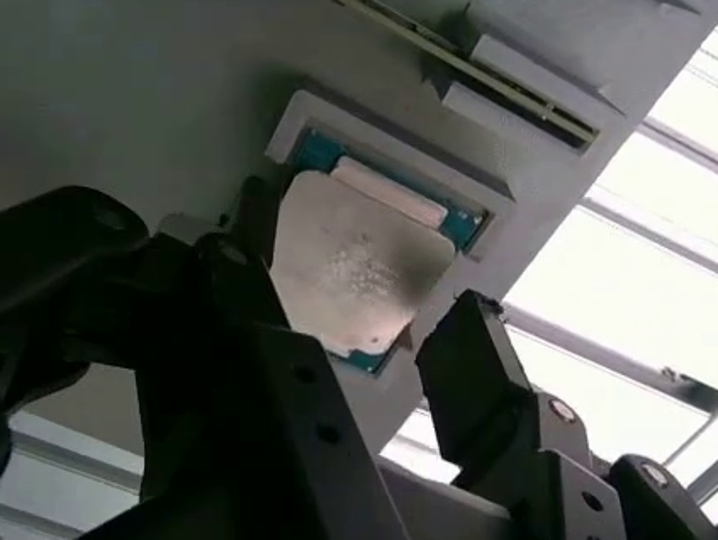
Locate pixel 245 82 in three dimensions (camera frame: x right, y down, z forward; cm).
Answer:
(-2.6, -4.3, 15.5)

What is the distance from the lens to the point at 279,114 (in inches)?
6.26

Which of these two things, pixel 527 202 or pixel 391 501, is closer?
pixel 391 501

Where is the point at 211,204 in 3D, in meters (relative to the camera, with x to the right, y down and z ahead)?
(-0.038, -0.017, 0.170)

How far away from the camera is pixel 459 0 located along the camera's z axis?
0.481 ft

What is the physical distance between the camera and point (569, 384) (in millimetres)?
207

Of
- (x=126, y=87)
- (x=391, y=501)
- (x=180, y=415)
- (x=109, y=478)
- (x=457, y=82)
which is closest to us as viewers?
(x=391, y=501)

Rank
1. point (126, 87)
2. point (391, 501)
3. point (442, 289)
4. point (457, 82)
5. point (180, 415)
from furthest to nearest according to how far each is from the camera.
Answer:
point (442, 289), point (126, 87), point (457, 82), point (180, 415), point (391, 501)

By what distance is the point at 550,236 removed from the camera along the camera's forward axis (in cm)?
17.5

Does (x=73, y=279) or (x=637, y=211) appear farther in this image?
(x=637, y=211)

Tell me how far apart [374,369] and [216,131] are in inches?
2.92

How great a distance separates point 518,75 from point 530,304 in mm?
78

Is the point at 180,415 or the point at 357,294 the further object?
the point at 357,294

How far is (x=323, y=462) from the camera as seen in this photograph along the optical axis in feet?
0.237

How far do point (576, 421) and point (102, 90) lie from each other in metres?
0.125

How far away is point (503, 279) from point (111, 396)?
0.121 m

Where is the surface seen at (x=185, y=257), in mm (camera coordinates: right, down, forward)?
(-29, -2, 113)

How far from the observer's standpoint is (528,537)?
0.283ft

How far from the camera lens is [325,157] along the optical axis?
0.497ft

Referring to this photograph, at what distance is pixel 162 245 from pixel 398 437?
13.0 cm

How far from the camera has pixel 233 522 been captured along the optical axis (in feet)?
0.231

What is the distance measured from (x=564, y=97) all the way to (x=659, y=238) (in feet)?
0.224

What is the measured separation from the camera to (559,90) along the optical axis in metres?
0.135
